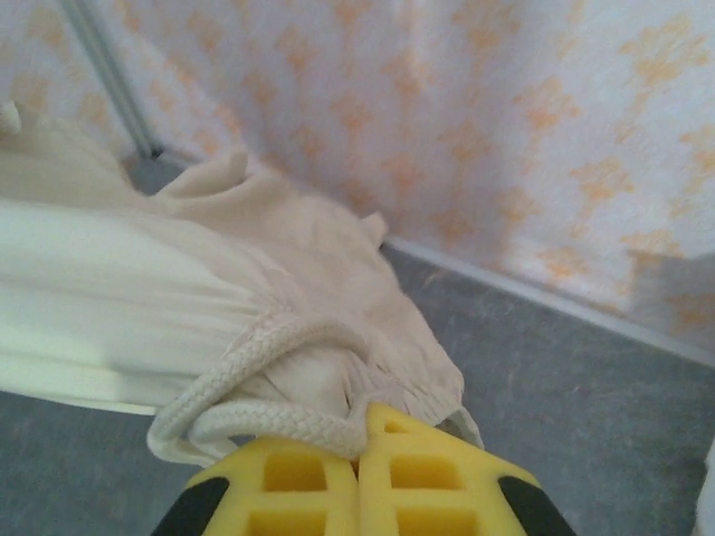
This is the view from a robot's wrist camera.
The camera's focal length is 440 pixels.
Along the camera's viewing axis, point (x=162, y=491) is 0.411 m out.
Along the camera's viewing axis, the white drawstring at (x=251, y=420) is 0.069 m out.
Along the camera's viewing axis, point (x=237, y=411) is 0.070 m out.
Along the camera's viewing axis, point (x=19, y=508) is 0.408 m out.
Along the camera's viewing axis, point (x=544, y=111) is 0.407 m out.
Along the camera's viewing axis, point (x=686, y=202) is 0.400 m out.
